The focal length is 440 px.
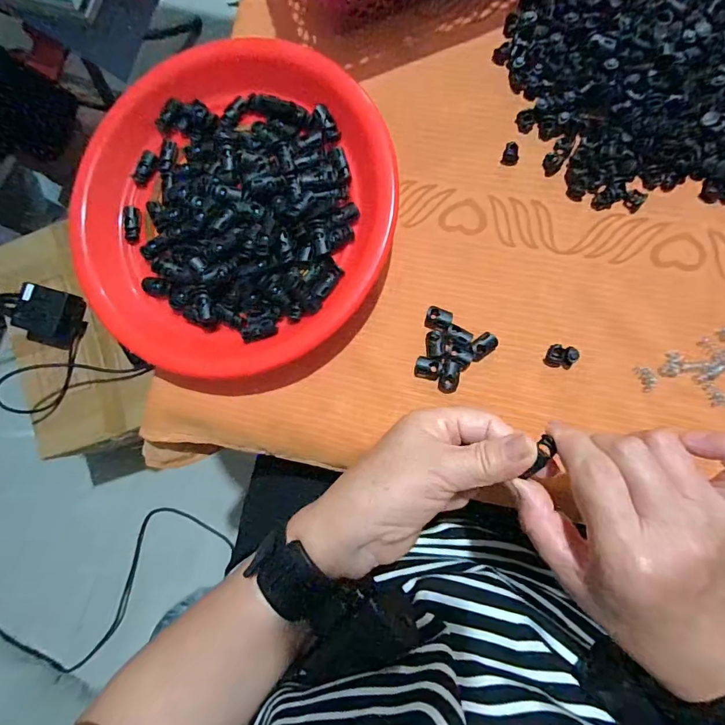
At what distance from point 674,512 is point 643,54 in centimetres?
31.4

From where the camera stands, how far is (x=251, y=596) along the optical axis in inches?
10.37

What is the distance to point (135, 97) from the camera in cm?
36.3

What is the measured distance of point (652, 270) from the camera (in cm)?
32.6

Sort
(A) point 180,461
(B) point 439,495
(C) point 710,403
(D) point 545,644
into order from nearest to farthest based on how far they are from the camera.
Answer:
(B) point 439,495 < (D) point 545,644 < (C) point 710,403 < (A) point 180,461

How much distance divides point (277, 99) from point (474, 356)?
0.26m

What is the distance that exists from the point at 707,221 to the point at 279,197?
1.037 feet

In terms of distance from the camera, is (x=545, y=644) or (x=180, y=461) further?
(x=180, y=461)

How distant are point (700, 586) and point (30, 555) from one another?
119.8 cm

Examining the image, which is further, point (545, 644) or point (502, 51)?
point (502, 51)

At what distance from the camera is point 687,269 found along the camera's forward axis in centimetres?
32.5

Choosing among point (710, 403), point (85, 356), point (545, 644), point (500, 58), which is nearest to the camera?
point (545, 644)

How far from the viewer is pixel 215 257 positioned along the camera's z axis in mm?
328

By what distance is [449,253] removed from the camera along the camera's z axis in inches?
13.84

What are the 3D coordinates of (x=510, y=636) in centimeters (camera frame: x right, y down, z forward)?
(9.6, 17.7, 28.8)

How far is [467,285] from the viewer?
348 mm

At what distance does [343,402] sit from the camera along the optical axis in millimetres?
342

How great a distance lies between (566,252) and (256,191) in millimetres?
236

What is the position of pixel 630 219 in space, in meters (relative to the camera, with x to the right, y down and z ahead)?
(0.201, -0.108, 0.334)

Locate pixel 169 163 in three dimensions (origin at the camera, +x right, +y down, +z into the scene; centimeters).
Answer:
(-15.8, -16.4, 36.6)

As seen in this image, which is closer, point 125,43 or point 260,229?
point 260,229

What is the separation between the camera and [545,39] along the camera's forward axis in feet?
1.11

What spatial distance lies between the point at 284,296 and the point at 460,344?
0.449ft
